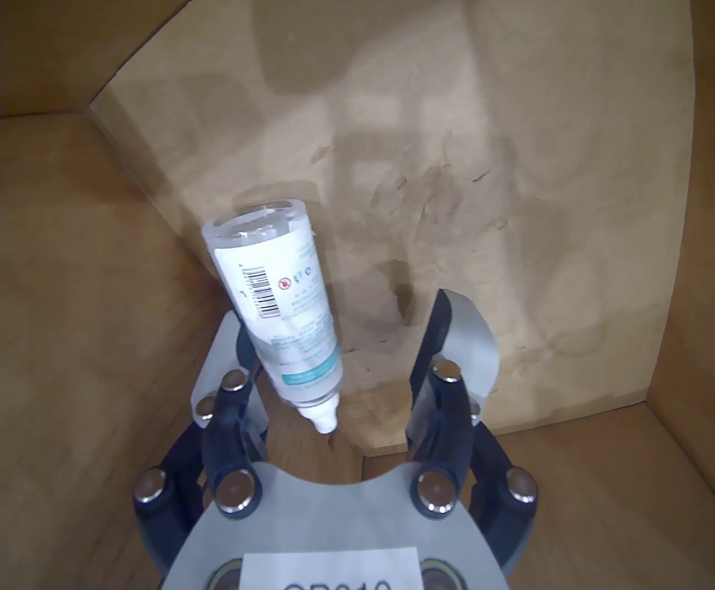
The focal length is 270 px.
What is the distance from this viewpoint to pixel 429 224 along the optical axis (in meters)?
0.148

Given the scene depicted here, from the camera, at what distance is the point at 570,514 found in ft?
0.562

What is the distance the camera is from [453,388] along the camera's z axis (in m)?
0.078

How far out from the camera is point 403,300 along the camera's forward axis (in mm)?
175

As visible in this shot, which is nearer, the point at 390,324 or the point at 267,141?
the point at 267,141

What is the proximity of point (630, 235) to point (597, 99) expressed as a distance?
0.076 metres

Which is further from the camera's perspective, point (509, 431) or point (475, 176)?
point (509, 431)

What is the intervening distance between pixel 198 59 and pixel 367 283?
5.51 inches

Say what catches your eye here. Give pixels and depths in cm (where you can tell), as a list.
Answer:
- white bottle [279, 300]
- box floor [502, 195]: 13.5 cm

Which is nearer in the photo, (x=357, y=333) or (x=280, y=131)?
(x=280, y=131)

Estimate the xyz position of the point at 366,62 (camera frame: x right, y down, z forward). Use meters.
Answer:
(0.007, -0.099, 0.110)

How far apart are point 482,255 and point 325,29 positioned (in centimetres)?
13.2

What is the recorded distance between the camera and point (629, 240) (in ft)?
0.458

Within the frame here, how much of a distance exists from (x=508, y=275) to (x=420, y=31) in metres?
0.129

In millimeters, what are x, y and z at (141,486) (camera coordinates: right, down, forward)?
(-57, 52, 70)

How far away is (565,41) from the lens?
9.7 centimetres

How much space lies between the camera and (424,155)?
13.0 cm

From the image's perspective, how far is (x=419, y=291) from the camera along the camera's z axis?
0.559 ft
